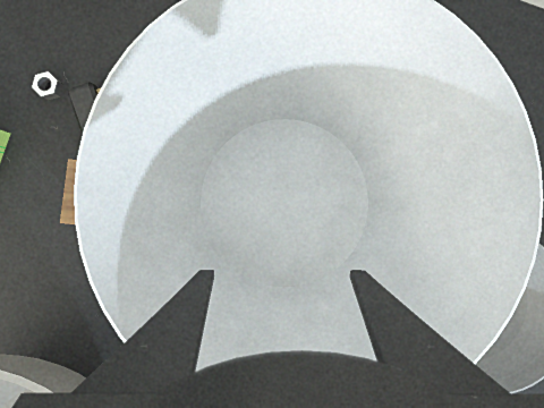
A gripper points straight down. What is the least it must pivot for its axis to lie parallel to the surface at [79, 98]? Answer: 90 degrees
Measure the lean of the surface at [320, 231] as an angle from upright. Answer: 90 degrees
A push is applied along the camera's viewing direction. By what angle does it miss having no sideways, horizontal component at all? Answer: 3 degrees
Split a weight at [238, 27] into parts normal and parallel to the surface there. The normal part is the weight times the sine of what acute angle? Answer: 4 degrees
